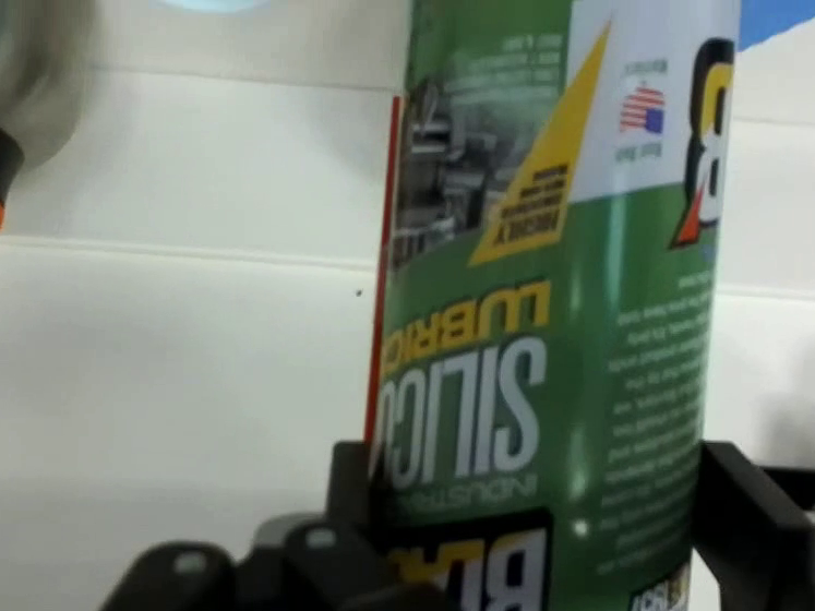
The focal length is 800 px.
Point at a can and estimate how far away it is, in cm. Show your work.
Location: (547, 265)
Edge pixels: (381, 305), (708, 334)
Size in pixels = √((708 − 381)² + (334 − 305)²) = 328 px
Real size ≈ 5.7 cm
Depth = focal length × real size / size in pixels = 800 × 5.7 / 328 = 13.9 cm
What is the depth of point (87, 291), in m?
0.603
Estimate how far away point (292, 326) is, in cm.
61.1
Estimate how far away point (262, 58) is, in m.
0.625
